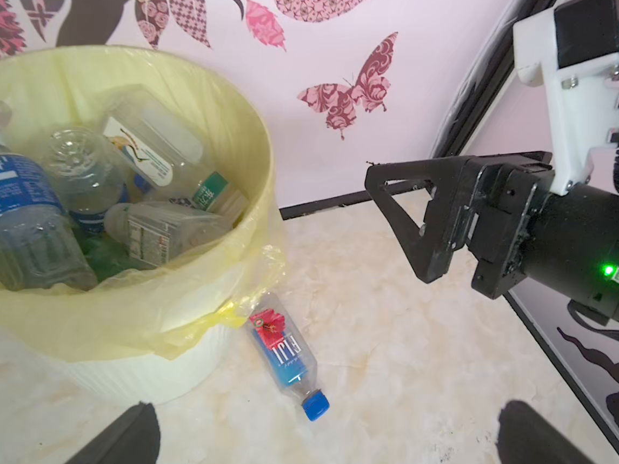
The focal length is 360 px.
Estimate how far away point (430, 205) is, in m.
0.193
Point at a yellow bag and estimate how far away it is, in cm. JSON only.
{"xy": [147, 311], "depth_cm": 21.0}
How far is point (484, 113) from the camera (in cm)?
71.0
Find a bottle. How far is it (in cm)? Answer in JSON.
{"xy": [284, 350], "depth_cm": 46.6}
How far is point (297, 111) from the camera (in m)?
0.572
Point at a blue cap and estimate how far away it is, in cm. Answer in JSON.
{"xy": [313, 404], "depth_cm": 44.7}
